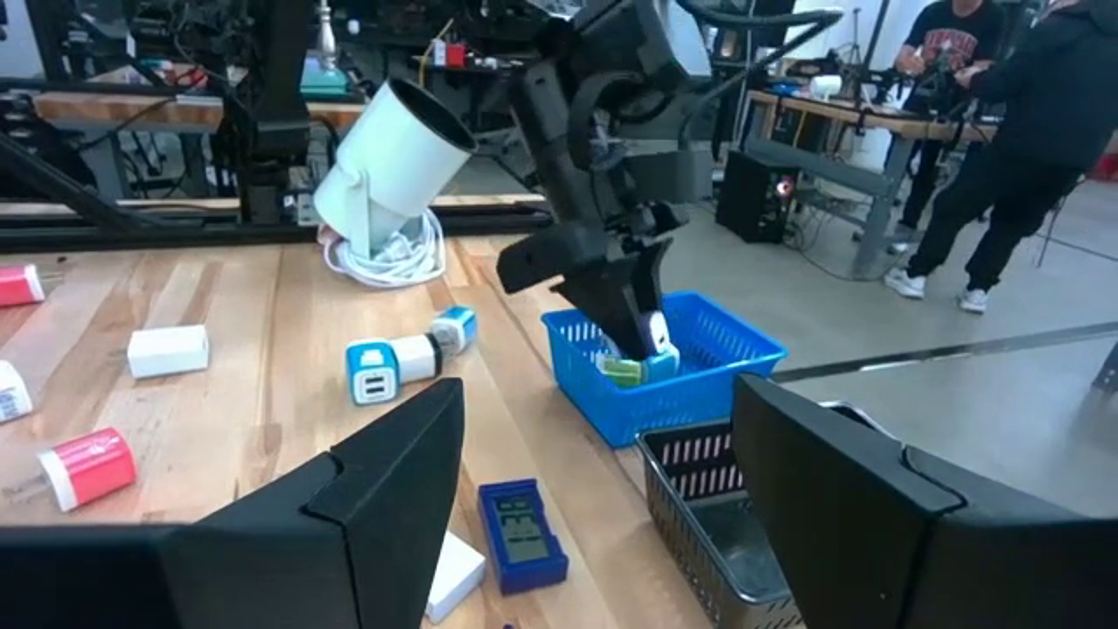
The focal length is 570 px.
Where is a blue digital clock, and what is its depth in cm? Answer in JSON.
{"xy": [526, 551], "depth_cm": 29.6}
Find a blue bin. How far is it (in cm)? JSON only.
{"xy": [724, 348], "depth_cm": 46.2}
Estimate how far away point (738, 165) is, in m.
3.569
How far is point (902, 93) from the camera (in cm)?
301.2
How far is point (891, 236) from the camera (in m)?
3.487
